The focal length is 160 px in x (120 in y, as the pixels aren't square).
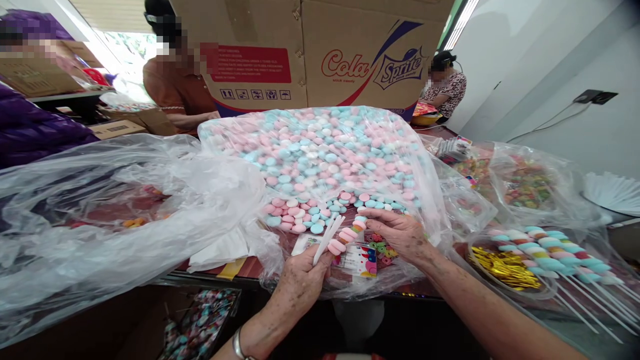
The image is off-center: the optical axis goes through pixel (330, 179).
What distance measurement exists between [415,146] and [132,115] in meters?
1.926

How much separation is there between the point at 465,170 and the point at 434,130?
670mm

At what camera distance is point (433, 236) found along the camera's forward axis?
29.8cm

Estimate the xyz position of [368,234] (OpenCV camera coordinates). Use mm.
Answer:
(83, 159, 341)

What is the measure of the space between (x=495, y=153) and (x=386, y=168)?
1.216ft

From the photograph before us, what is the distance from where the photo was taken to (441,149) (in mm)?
528

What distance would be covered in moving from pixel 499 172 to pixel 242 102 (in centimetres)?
79.6

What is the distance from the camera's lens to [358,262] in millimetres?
286

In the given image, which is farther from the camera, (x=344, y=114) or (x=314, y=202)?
(x=344, y=114)

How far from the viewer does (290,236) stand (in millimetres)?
327

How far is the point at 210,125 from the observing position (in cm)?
32.8

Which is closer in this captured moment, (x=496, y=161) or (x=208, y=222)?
(x=208, y=222)

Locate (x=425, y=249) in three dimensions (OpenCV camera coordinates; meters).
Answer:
(0.135, 0.132, 0.222)

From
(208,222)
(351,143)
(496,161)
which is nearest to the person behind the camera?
(208,222)

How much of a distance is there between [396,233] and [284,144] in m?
0.310

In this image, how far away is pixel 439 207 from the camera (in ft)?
1.001

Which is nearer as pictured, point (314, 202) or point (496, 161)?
point (314, 202)

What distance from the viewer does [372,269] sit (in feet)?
0.896

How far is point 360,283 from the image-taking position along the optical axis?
26.0cm

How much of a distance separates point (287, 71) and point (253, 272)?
62.8 cm

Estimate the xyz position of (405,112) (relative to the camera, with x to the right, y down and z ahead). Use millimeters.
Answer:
(287, -336, 598)

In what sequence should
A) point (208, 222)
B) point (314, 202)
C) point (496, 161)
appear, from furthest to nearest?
1. point (496, 161)
2. point (314, 202)
3. point (208, 222)

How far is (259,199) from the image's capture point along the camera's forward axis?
0.261m
